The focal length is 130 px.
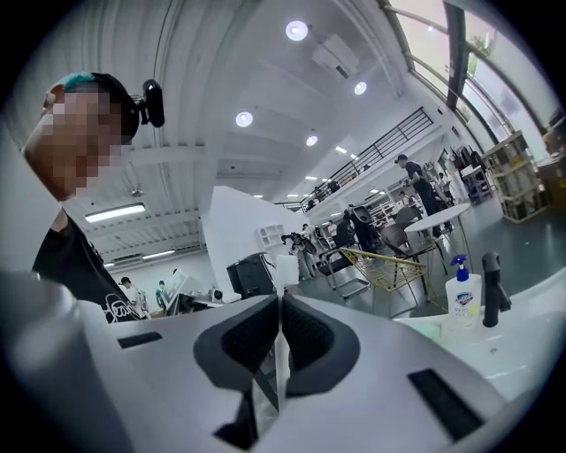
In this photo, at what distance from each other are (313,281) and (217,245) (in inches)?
90.17

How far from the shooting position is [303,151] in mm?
6186

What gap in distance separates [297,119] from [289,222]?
4106mm

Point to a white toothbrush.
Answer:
(284, 269)

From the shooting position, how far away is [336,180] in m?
6.323

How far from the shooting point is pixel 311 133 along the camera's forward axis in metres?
5.162

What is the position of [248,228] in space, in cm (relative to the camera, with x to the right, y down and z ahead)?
(-102.9, 2.9, 385.7)

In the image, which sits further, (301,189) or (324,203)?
(301,189)

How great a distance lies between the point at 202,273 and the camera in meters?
4.572

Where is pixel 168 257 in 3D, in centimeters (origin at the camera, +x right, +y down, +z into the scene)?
(-436.2, 115.0, 410.8)

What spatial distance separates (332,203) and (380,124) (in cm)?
411.5

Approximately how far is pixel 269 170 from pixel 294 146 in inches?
73.50

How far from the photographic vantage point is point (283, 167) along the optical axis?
6991 millimetres

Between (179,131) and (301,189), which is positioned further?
(301,189)

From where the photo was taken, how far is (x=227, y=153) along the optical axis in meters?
4.847

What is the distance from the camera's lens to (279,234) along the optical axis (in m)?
4.356

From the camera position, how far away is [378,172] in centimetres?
437.8

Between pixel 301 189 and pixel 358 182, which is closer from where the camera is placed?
pixel 358 182
